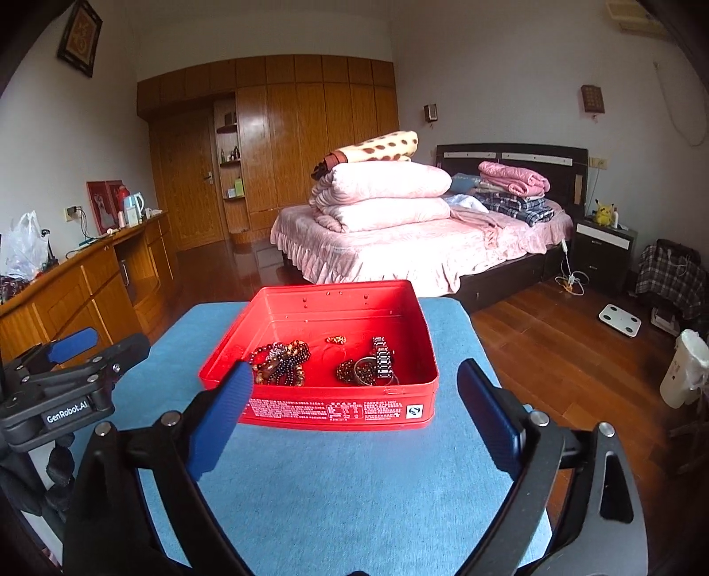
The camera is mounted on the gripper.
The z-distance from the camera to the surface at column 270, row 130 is 288cm.
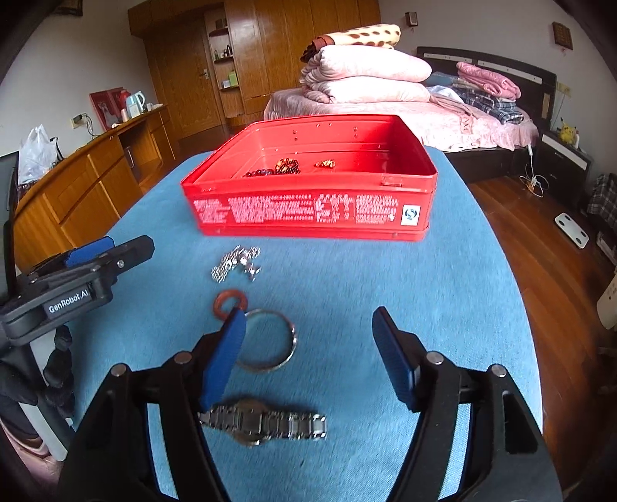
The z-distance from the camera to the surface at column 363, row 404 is 12cm.
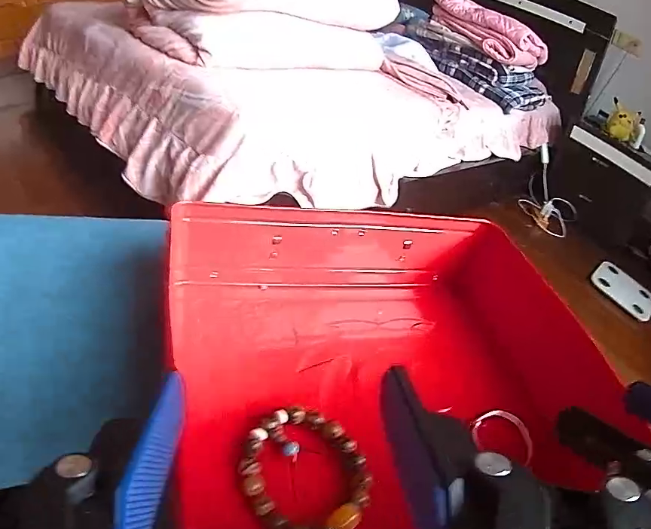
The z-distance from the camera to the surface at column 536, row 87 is 169cm.
